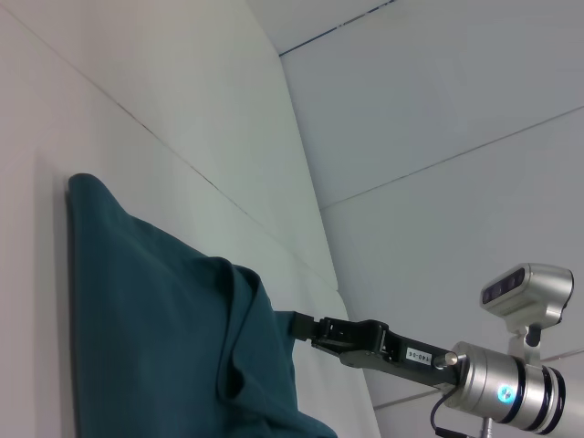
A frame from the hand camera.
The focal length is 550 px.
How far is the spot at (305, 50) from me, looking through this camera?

119.5 cm

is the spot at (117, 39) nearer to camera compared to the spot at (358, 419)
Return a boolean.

True

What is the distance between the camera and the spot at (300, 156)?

108.7 cm

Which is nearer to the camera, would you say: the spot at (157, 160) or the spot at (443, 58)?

The spot at (157, 160)

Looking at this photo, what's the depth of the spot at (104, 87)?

45.8 cm

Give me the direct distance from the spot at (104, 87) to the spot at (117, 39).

8.0 cm

